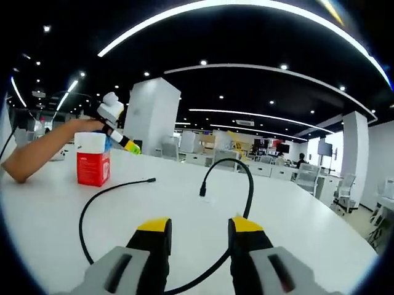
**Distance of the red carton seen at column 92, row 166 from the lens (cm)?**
26.8 cm

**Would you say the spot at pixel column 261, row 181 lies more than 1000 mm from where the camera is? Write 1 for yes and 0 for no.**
0

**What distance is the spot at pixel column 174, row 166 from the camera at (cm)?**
80.5 cm

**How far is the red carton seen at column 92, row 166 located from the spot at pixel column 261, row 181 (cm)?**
79.8 cm

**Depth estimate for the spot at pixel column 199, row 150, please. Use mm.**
2967 mm

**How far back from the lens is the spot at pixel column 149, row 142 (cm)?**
287.3 cm

